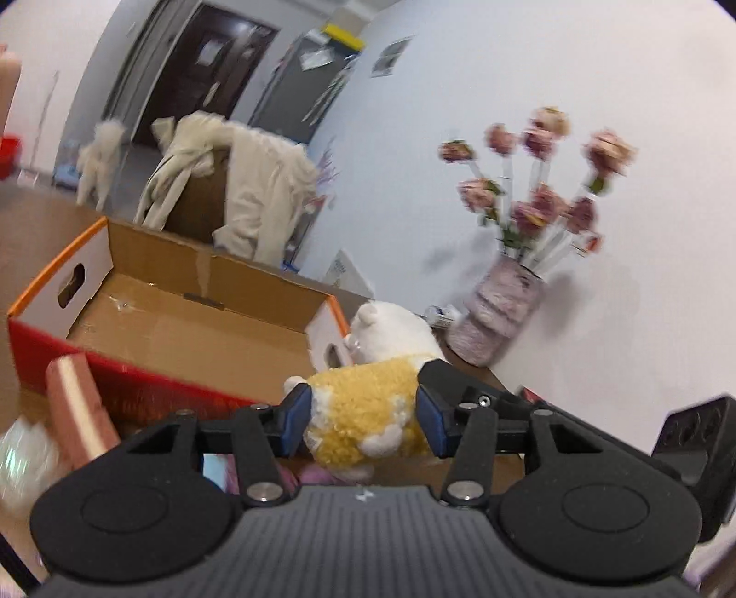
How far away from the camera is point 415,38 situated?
5.324ft

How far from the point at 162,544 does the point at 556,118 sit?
728mm

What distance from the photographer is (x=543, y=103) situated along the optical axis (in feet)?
2.573

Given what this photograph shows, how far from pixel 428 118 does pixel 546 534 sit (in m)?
1.515

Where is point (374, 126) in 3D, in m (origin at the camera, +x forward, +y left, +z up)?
(1.719, -0.040, 0.995)

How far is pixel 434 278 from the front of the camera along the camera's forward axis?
1.031 metres

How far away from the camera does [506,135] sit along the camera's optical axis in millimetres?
613

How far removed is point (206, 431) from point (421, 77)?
1824mm

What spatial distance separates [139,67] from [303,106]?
2.040 meters

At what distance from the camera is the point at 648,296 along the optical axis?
48.9cm

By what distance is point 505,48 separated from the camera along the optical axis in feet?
3.117

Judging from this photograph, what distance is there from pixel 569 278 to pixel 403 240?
66.9 cm

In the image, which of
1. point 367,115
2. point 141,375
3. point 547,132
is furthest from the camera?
point 367,115

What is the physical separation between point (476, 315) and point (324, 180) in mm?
1714

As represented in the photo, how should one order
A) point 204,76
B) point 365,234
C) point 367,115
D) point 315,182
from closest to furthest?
point 315,182
point 365,234
point 367,115
point 204,76

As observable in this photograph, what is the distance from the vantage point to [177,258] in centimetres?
38.3

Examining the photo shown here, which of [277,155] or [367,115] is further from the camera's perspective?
[367,115]

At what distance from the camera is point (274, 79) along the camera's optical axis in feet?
7.668

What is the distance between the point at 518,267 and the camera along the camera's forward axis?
2.107ft

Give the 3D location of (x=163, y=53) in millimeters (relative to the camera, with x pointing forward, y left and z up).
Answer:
(2739, 2452, 3065)

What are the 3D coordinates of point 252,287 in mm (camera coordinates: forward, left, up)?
(435, 150, 25)

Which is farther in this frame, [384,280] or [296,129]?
[296,129]

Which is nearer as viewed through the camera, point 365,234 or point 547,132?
point 547,132
